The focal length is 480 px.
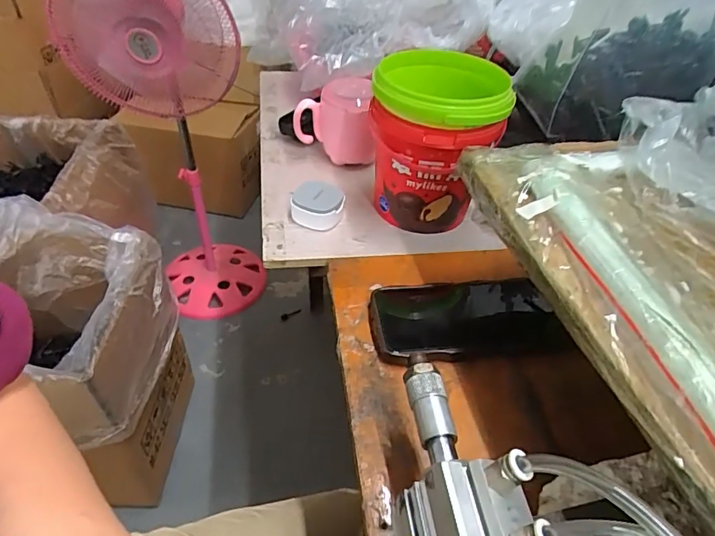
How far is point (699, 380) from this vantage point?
213 millimetres

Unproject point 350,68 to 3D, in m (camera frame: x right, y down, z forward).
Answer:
(-0.008, -0.245, 0.595)

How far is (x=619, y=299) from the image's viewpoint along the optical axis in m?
0.256

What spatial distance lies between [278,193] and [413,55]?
21.5 centimetres

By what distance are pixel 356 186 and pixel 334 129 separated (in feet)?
0.254

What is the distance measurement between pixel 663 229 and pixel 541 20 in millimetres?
424

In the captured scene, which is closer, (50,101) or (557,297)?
(557,297)

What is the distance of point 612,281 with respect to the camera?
0.265 meters

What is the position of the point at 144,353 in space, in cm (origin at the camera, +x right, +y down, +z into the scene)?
(-34.4, 13.9, 78.3)

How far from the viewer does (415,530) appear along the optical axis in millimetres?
244

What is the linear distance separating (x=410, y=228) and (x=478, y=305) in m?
0.179

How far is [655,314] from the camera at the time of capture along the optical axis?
241 mm

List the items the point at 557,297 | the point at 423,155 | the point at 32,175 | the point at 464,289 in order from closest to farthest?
the point at 557,297
the point at 423,155
the point at 464,289
the point at 32,175

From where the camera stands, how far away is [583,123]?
47.1 centimetres

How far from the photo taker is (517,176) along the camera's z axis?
0.353 metres

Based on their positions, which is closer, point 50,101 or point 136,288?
point 136,288

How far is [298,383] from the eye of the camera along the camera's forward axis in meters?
1.214

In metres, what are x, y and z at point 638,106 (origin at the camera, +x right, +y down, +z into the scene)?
(0.208, -0.119, 0.358)

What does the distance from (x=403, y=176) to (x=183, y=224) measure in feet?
4.358

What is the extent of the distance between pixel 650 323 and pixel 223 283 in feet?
4.185

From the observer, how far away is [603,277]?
27.0cm

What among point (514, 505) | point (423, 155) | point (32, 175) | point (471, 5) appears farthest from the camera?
point (32, 175)

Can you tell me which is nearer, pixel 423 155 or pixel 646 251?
pixel 646 251
